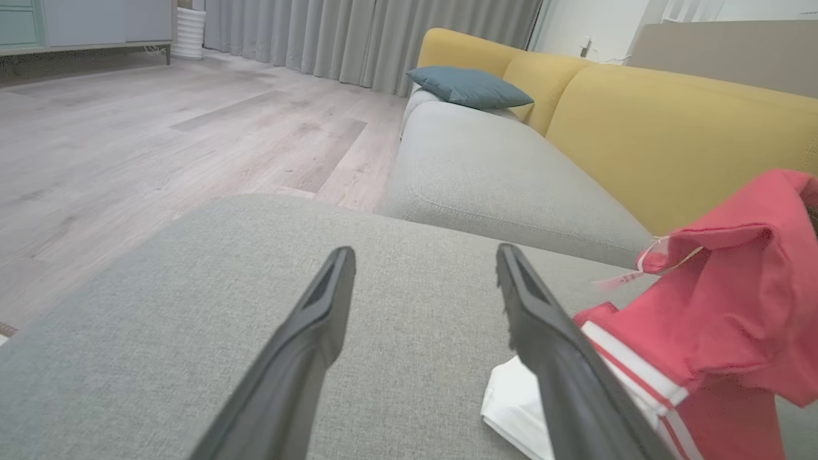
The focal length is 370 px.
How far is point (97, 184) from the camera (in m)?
1.020
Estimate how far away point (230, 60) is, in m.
3.155
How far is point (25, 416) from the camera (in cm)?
18.3
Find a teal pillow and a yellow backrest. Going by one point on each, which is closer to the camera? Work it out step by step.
Teal pillow: at (471, 88), depth ~ 163.5 cm
Yellow backrest: at (670, 135), depth ~ 84.5 cm
Depths: 84.5 < 163.5
Answer: yellow backrest
